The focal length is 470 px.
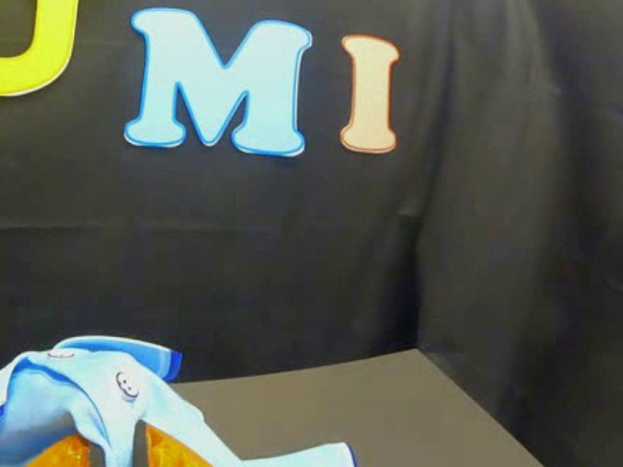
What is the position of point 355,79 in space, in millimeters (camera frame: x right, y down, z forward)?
(119, -382, 991)

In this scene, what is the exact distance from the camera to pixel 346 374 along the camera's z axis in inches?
17.81

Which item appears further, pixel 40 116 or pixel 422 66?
pixel 422 66

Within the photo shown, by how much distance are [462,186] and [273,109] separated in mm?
518

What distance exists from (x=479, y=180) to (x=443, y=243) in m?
0.196

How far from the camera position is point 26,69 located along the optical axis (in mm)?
642

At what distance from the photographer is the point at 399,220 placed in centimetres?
117.4

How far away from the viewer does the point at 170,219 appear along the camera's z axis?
2.840ft

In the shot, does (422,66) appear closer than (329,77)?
No

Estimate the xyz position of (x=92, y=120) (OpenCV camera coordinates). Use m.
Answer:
(-0.370, -0.234, 0.733)

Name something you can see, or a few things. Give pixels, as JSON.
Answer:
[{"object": "blue garment", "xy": [79, 392]}]

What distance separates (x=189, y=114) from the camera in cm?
82.5

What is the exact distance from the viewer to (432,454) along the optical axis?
1.171 feet

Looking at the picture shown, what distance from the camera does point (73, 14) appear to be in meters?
0.657

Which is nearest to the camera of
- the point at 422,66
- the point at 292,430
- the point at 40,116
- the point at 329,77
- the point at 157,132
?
the point at 292,430

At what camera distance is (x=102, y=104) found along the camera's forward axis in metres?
0.734

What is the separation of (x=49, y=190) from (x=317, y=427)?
653 mm

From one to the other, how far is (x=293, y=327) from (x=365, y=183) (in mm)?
423
